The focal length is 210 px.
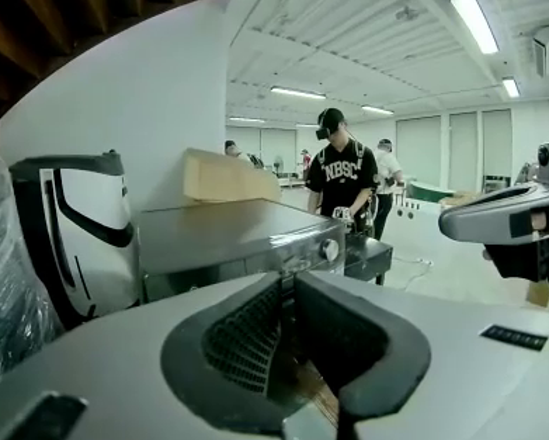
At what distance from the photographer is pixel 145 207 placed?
1.377 meters

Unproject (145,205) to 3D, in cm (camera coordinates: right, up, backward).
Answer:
(-90.2, 6.6, -137.4)

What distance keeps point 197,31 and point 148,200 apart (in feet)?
4.327

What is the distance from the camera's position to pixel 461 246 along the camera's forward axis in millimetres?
2629

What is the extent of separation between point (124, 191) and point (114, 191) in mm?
118

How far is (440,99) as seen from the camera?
344.2 cm

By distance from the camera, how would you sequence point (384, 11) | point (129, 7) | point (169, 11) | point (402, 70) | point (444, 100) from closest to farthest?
1. point (129, 7)
2. point (169, 11)
3. point (384, 11)
4. point (402, 70)
5. point (444, 100)

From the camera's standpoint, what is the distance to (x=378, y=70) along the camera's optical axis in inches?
108.28

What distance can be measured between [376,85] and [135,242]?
14.491ft

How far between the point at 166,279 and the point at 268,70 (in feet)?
12.225

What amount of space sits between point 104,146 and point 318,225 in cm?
141.5

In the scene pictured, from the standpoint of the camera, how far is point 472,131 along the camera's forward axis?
3.661 m

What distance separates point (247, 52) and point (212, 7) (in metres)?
1.436

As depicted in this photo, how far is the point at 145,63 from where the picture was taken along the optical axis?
1.070 meters

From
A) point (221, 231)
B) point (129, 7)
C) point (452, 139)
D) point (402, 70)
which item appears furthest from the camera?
point (452, 139)

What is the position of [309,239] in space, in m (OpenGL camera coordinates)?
(0.095, -0.055, -0.585)

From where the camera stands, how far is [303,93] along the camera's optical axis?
3411mm

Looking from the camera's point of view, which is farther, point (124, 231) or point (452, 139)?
point (452, 139)

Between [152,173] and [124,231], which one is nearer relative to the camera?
[124,231]

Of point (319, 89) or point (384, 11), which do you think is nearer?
point (384, 11)

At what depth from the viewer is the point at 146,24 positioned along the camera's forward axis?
0.955 metres

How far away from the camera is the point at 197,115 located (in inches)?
54.73

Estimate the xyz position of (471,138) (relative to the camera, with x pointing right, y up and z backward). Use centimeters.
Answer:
(483.6, 172.6, -374.2)
